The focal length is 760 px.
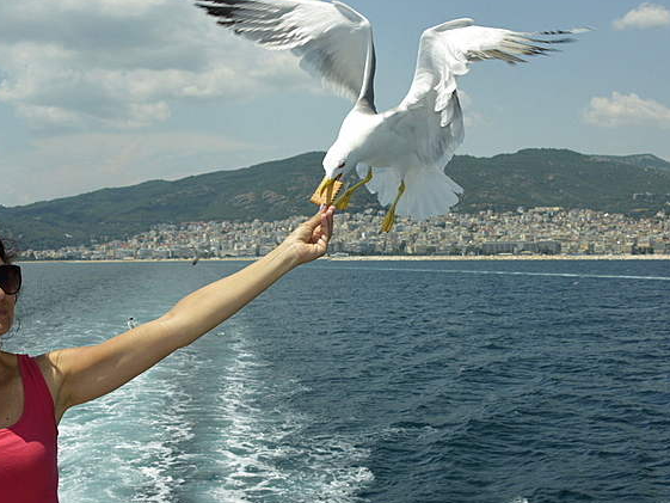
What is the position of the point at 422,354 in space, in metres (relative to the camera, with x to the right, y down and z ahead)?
(2.92, 3.47, 25.60)

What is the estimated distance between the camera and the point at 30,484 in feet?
5.18

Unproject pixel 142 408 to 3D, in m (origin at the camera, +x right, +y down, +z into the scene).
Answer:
(-3.64, 2.96, 14.08)

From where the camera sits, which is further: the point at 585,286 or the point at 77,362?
the point at 585,286

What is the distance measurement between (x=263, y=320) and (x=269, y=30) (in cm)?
3158

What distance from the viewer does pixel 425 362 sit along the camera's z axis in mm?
23717

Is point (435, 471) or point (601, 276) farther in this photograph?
point (601, 276)

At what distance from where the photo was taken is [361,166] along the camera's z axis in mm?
3446

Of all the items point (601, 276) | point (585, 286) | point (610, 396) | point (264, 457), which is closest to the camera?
point (264, 457)

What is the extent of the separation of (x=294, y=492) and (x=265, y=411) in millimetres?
5030

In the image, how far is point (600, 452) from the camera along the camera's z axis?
44.2 ft

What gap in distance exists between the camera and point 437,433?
14421 mm

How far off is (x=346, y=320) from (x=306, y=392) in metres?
18.5

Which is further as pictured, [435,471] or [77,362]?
[435,471]

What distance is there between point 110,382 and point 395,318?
1456 inches

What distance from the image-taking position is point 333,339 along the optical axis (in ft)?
93.1

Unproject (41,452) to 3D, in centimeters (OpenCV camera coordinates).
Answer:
(-64, 44, 160)

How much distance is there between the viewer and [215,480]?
1028cm

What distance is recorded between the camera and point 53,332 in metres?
25.3

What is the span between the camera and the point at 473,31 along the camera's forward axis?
11.7ft

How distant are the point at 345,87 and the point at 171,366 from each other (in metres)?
16.0

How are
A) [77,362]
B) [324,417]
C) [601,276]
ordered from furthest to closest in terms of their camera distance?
[601,276] → [324,417] → [77,362]

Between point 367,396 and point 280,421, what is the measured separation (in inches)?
147
